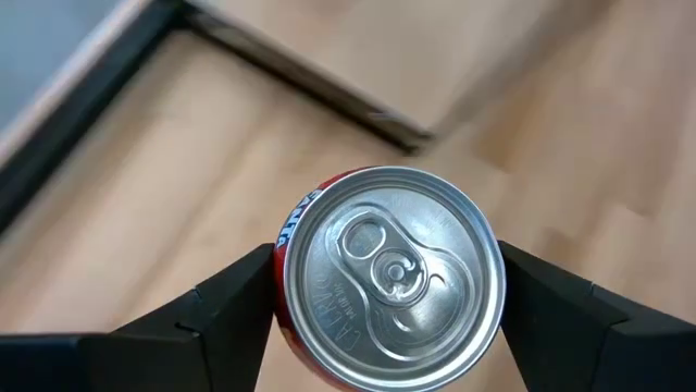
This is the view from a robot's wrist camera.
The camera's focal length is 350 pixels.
(1) From the camera's point of view, is the point at (x=446, y=276) more than 0.06 metres away?
Solution: yes
(2) From the camera's point of view, is the point at (x=171, y=59) more than 0.15 metres away?
Solution: yes
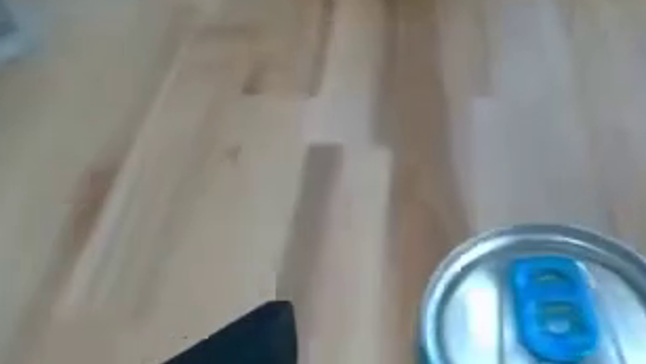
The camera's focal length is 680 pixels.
(3) From the camera's point of view, is the point at (x=495, y=331) more than 0.06 metres away?
Solution: yes
(4) From the camera's point of view, is the point at (x=461, y=171) more than 0.1 metres away?
Solution: yes
